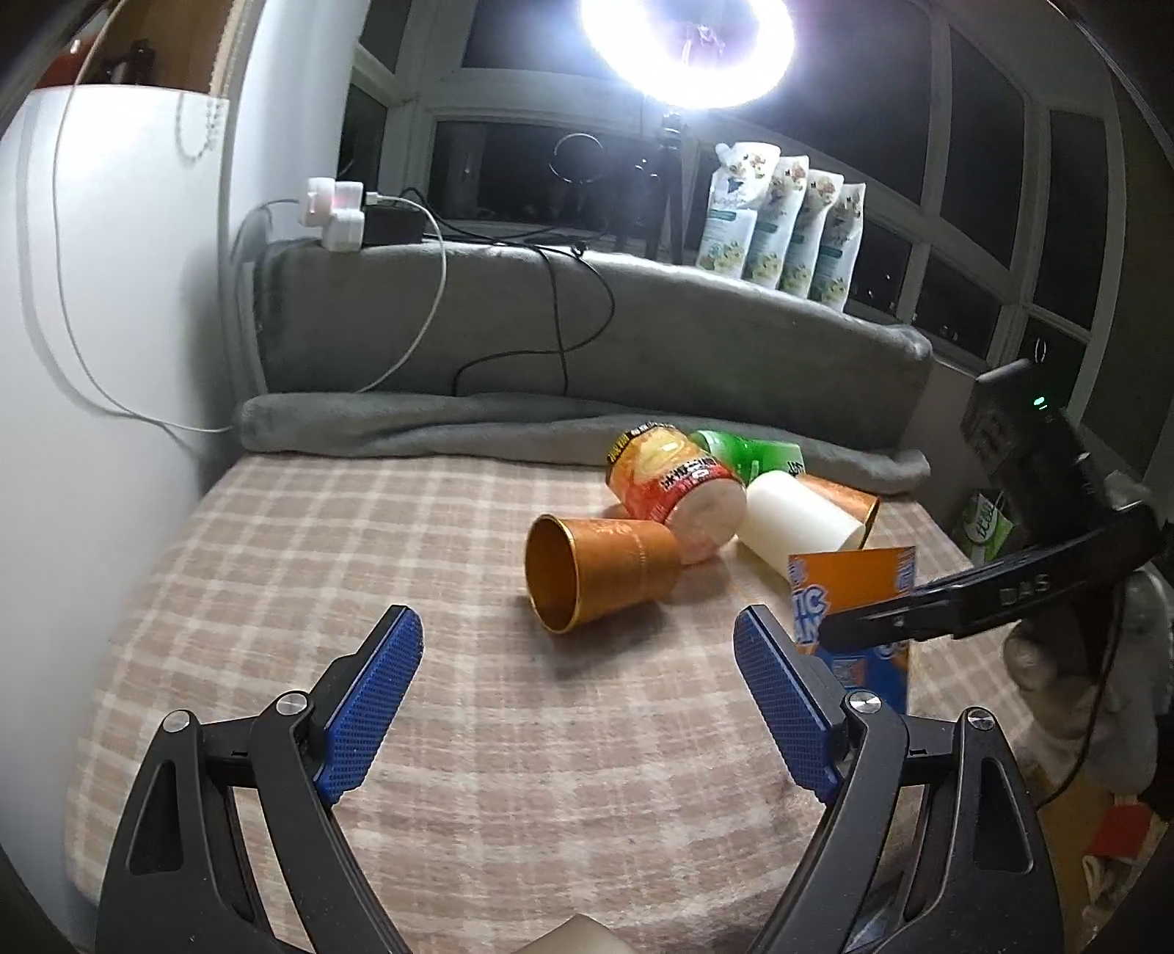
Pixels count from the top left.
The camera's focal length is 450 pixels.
The overall length of the orange cup seen at column 585, row 568 works out to 99 millimeters.
Side to side, the width of the orange cup seen at column 585, row 568 is about 57 millimeters.
The distance between the camera and the plaid cloth seen at column 605, row 773 comes out to 195 millimeters.
In terms of distance to the camera, between the white cylinder seen at column 789, row 518 and the orange cup seen at column 585, row 568 the larger belongs to the white cylinder.
